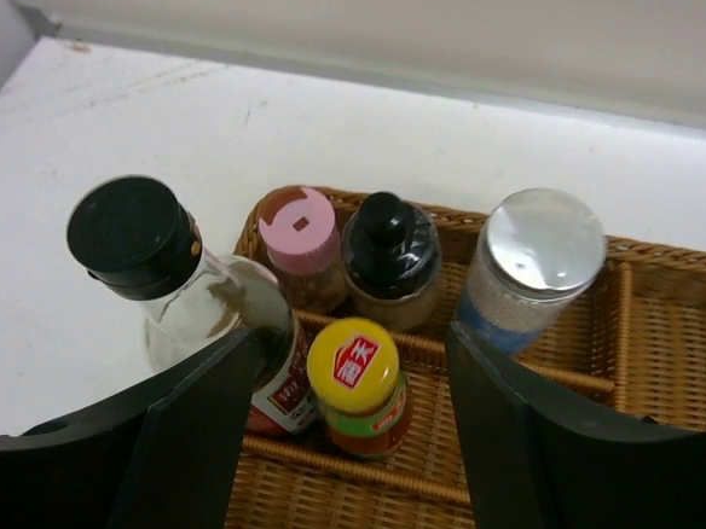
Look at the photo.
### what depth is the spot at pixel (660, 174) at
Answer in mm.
418 millimeters

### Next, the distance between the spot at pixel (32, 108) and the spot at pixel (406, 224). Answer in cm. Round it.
48 centimeters

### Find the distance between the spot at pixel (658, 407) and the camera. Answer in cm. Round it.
33 centimeters

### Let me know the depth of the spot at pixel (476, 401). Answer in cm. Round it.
11 centimeters

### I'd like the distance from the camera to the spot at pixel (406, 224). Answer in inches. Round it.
10 inches

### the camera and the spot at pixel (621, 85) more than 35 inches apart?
no

